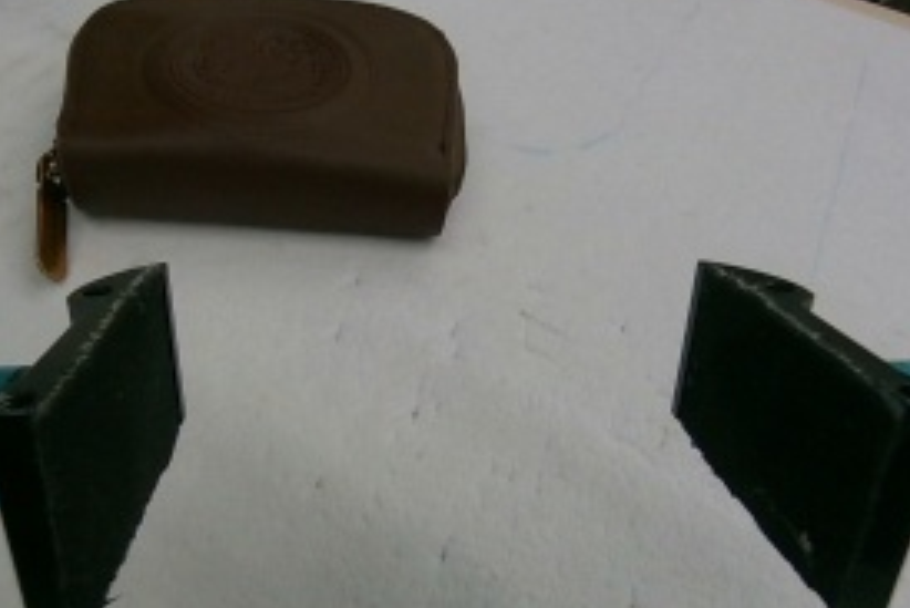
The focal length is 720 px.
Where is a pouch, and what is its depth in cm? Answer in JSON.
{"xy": [260, 107], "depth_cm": 18.2}
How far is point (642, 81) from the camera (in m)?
0.263
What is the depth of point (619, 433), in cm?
16.3
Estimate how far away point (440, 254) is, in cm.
19.5
